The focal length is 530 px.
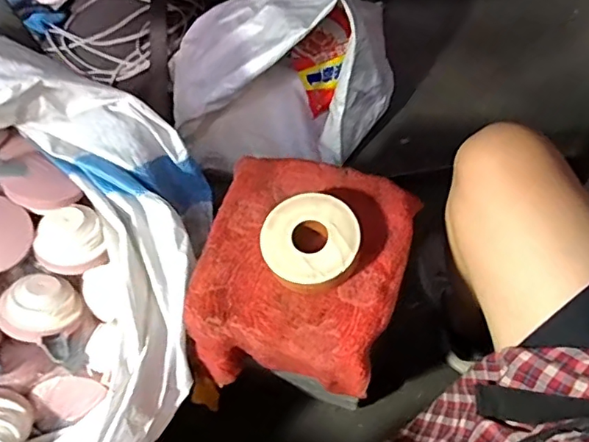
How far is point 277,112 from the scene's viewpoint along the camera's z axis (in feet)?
3.465

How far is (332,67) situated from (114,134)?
507 mm

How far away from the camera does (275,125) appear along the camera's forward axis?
1048 mm

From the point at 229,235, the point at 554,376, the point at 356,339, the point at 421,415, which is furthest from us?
the point at 421,415

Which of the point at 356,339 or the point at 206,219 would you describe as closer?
the point at 356,339

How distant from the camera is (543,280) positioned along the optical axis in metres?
0.466

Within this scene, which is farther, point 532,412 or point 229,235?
point 229,235

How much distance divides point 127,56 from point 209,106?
0.510 metres

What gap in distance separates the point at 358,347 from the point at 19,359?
1.223 ft

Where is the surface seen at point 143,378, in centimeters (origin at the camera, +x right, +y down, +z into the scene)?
(-15.8, 16.7, 56.5)

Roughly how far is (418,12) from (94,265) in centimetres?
95.1

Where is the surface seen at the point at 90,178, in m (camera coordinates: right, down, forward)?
(-0.227, -0.046, 0.624)

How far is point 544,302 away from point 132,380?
0.419 m

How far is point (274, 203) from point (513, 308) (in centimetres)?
27.7

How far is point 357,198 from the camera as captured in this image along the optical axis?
58.2cm

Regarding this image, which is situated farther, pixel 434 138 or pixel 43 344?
pixel 434 138

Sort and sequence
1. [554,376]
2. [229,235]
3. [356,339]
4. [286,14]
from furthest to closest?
[286,14], [229,235], [356,339], [554,376]

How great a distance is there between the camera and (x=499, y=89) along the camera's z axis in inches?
40.48

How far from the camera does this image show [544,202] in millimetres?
457

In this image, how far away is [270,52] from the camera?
807mm

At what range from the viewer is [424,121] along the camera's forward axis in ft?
3.439

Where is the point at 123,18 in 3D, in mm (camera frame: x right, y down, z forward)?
(-392, -467, 1314)

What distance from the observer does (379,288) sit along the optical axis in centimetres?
53.1
